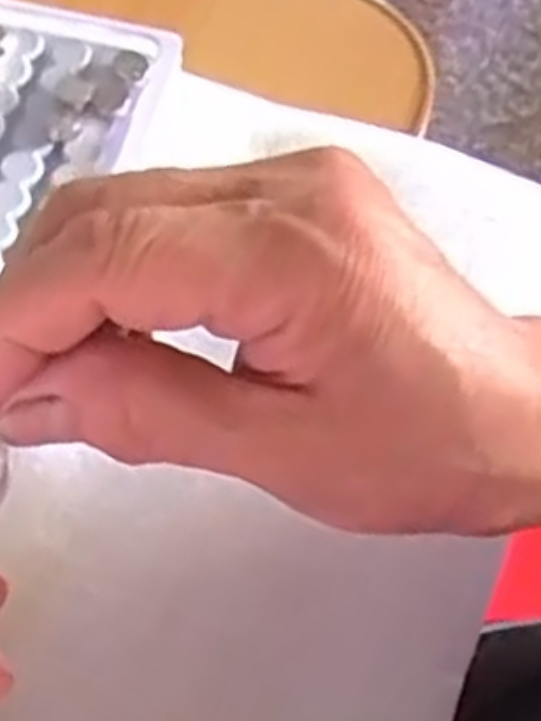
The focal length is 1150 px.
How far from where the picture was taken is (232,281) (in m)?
0.195

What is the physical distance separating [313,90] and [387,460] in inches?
10.82

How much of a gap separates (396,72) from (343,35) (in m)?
0.027

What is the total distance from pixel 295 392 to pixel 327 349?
0.040ft

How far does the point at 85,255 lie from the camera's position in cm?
19.4

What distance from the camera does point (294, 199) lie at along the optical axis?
202 mm

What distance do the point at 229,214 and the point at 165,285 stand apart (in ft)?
0.052

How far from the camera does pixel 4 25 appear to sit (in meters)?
0.369

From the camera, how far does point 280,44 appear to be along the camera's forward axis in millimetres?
454

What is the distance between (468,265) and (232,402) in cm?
17.0

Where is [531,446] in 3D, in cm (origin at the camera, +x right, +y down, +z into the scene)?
(5.1, 1.7, 22.4)

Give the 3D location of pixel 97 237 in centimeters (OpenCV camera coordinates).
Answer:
(-2.9, -2.0, 19.5)

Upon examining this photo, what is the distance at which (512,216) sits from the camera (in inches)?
14.68

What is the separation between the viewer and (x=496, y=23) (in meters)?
1.468

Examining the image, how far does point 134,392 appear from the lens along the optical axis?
0.205 m

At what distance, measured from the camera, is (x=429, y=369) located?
0.206 metres

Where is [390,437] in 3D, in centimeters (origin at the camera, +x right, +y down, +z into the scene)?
(2.2, 1.4, 21.1)
